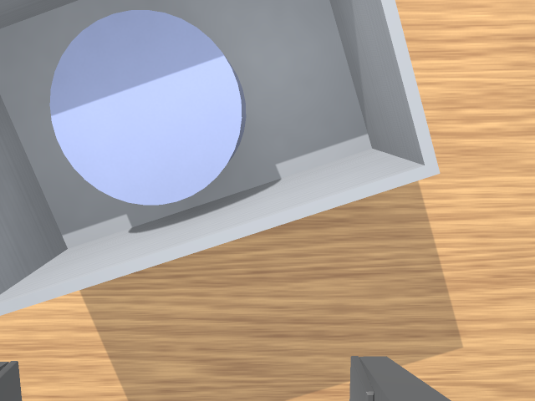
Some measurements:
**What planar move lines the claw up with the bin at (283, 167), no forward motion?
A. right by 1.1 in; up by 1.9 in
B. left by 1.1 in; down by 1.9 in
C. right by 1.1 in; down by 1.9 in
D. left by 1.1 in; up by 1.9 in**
A

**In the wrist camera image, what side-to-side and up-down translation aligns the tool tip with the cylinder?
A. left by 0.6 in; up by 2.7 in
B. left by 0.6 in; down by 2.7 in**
A

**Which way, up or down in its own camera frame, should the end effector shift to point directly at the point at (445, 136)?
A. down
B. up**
B

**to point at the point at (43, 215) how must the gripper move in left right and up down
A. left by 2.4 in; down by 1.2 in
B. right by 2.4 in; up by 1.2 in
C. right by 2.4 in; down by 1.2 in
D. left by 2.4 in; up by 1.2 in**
D

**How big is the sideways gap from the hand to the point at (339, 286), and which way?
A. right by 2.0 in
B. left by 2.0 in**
A

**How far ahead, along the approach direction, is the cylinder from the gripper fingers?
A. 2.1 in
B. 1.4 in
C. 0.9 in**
B

